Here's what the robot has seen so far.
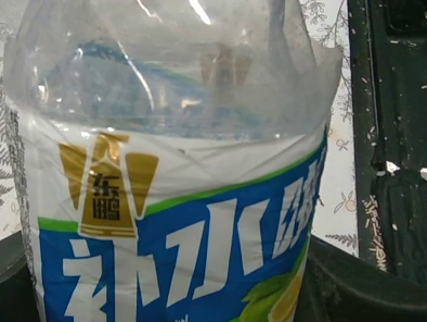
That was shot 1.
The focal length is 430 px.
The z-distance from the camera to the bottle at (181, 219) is 6.6 centimeters.
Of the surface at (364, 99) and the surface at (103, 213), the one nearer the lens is the surface at (103, 213).
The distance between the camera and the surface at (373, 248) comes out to 32.9 centimeters.
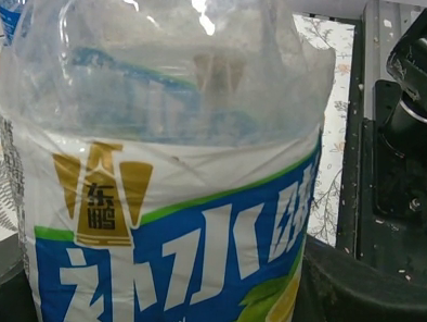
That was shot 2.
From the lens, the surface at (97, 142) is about 6.6 centimeters away.
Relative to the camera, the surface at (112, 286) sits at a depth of 7.3 centimeters.
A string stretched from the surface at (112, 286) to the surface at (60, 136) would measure 2.7 centimeters.
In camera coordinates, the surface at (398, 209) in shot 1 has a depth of 33.4 centimeters.
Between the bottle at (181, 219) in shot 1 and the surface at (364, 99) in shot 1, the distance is 33.6 centimeters.
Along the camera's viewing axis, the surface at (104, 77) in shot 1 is 6.3 centimeters out.
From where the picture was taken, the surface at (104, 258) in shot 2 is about 7.1 centimeters away.
